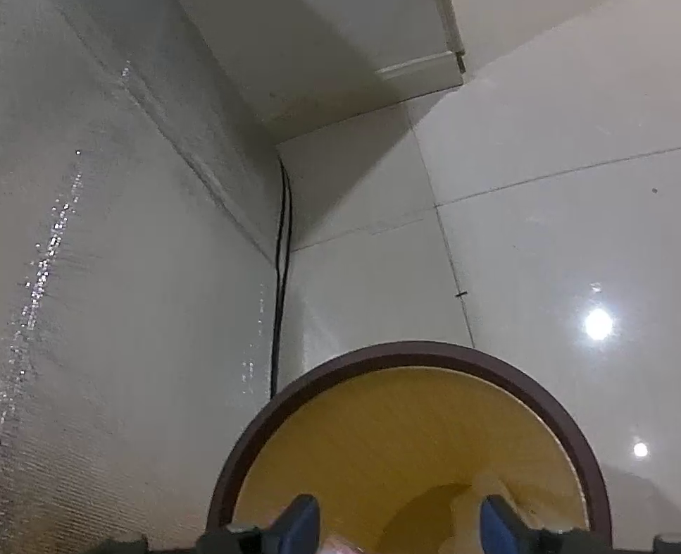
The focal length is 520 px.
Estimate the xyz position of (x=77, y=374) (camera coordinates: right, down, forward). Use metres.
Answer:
(-0.195, 0.062, 0.347)

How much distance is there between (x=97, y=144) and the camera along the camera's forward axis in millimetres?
444

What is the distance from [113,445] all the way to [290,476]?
139mm

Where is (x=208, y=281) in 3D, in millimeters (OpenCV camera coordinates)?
(-145, 2, 569)

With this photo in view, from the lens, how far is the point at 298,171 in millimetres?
919

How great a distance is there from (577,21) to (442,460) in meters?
0.991

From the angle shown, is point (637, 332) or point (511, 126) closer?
point (637, 332)

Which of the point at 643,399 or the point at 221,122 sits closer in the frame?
the point at 643,399

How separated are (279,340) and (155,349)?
265 mm

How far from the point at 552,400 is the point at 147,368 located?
327 millimetres

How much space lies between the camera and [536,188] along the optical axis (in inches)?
27.99

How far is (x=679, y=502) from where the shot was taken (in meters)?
0.408

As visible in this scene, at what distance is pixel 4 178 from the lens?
32.5cm

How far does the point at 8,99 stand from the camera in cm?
34.1

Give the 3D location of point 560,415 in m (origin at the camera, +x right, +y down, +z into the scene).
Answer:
(0.122, 0.074, 0.265)

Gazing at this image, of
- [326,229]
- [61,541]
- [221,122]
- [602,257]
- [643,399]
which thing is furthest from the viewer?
[326,229]

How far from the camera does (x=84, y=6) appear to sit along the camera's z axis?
1.525ft

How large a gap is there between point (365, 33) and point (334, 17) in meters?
0.062

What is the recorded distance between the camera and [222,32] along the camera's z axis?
0.813m

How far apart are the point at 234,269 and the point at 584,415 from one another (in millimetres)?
438

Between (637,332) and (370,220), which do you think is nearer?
(637,332)

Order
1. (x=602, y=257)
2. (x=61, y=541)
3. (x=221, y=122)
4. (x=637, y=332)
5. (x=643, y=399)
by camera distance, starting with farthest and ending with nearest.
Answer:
(x=221, y=122)
(x=602, y=257)
(x=637, y=332)
(x=643, y=399)
(x=61, y=541)

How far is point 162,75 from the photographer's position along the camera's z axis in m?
0.596
